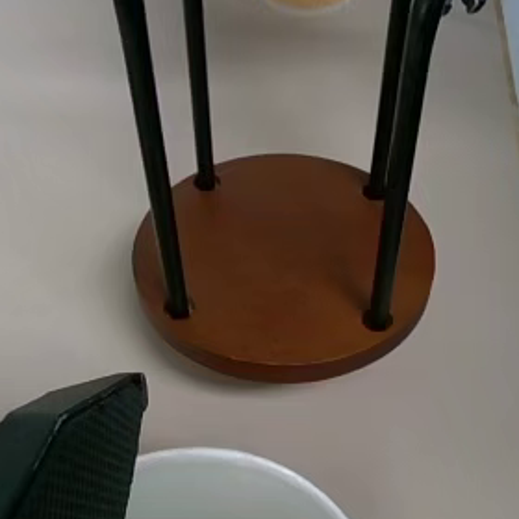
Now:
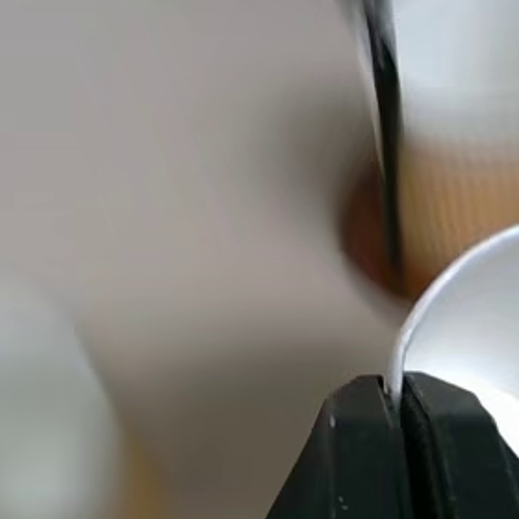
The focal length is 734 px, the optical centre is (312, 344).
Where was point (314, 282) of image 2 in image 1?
[101, 302]
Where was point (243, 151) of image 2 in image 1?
[71, 176]
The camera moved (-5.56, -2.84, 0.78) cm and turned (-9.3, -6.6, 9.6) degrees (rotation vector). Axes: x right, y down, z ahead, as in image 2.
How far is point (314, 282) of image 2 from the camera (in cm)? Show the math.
In image 1: (101, 302)
Lens distortion: small
With the camera's turn undone = (101, 302) rotated by (9.3, 6.6, -9.6) degrees = (173, 212)
Disparity in x = 173 - 314 = -141 px
Pixels from centre = 173 - 312 = -139 px
Depth = (focal length × move right - pixels from centre × move ahead) / disparity = (734 × (-5.56) - (-139) × 0.78) / (-141) = (-4081.04 - (-108.42)) / (-141) = -3972.62 / (-141) = 28.2 cm
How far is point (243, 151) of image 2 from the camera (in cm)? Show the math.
In image 1: (71, 176)
Lens distortion: small
With the camera's turn undone = (71, 176) rotated by (9.3, 6.6, -9.6) degrees = (118, 90)
Disparity in x = 118 - 243 = -125 px
Pixels from centre = 118 - 312 = -194 px
Depth = (focal length × move right - pixels from centre × move ahead) / disparity = (734 × (-5.56) - (-194) × 0.78) / (-125) = (-4081.04 - (-151.32)) / (-125) = -3929.72 / (-125) = 31.4 cm
